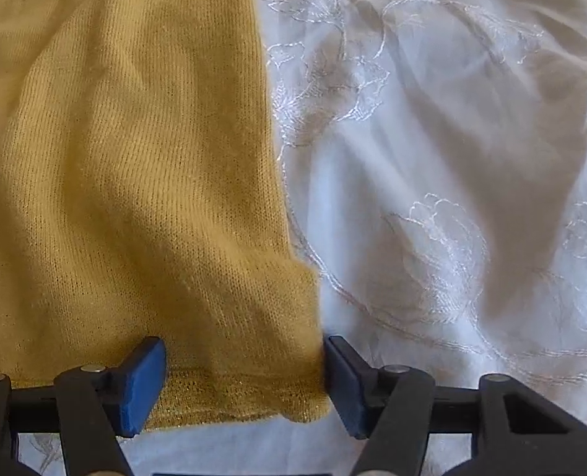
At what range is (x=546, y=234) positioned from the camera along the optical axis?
145 millimetres

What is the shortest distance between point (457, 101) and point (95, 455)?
6.77 inches

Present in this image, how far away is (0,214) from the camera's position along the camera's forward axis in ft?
0.502

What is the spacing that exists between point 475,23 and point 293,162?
11.5cm

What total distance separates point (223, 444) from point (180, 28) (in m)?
0.169

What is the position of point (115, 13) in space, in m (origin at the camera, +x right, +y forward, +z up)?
(-0.079, 0.181, 0.103)

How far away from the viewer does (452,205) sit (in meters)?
0.158

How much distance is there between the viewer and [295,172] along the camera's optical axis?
0.524ft

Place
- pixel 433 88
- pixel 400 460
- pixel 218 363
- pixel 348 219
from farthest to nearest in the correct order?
pixel 433 88 → pixel 348 219 → pixel 218 363 → pixel 400 460

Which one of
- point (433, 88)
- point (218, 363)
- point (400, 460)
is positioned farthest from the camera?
point (433, 88)

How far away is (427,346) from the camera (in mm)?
142

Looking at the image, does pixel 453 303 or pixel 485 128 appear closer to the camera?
pixel 453 303

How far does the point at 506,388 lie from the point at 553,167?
10.2 centimetres

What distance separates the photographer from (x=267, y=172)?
154mm

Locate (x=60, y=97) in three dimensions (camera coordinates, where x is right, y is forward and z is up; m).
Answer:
(-0.095, 0.167, 0.059)

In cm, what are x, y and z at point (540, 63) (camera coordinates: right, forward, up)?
(10.9, 17.0, 7.5)

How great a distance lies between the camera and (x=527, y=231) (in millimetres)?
149

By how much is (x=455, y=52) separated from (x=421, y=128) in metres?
0.046

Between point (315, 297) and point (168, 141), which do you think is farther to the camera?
point (168, 141)

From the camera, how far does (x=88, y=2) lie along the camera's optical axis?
0.187m

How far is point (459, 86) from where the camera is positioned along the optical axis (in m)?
0.174

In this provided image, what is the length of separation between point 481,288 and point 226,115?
4.31 inches

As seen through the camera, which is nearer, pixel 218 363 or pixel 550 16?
pixel 218 363
